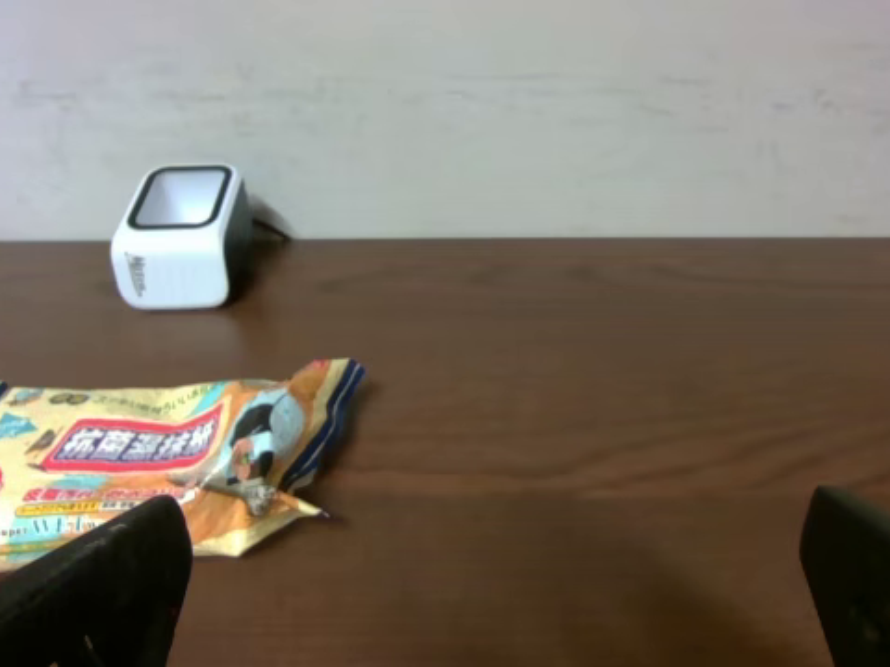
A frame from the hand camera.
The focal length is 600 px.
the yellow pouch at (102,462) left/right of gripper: left
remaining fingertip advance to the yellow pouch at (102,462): 7 inches
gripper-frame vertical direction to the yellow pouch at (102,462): down
